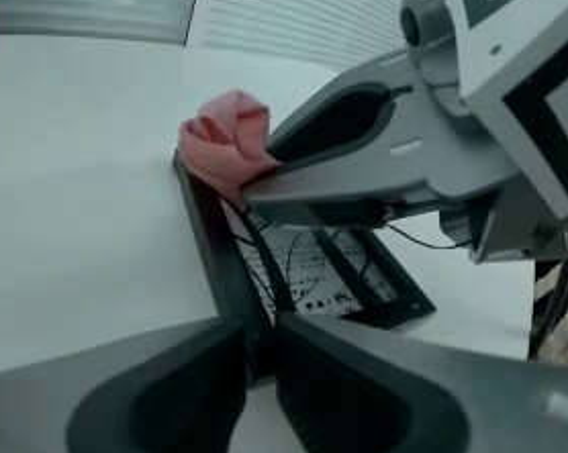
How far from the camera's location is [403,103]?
4.80 inches

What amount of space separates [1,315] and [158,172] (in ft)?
0.406

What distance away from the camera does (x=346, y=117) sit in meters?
0.161

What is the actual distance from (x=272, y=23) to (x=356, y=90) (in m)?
0.539

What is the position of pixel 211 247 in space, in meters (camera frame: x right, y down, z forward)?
(-0.035, 0.011, 0.148)

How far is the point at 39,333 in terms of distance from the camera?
96 mm

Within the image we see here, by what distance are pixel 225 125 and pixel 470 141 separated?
107mm

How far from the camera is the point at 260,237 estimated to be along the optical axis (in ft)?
0.554

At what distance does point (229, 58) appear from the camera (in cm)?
47.5

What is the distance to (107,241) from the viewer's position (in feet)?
0.451

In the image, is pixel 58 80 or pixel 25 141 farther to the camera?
pixel 58 80

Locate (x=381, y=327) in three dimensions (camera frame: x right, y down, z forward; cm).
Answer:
(4.8, 5.1, 15.6)

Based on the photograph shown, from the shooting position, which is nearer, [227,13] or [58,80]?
[58,80]

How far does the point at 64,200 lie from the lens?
0.462ft

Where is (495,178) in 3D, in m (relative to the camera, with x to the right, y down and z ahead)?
(0.063, -0.012, 0.084)

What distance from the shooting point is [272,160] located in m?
0.156

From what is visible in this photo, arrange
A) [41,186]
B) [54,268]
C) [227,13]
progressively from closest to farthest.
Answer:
[54,268]
[41,186]
[227,13]

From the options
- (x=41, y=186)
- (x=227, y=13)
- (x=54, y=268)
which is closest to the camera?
(x=54, y=268)

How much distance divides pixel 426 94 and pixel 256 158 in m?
0.084

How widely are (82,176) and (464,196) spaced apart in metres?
0.188

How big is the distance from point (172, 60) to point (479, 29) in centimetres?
41.7

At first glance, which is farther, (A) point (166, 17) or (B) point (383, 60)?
(A) point (166, 17)

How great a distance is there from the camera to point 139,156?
0.633ft
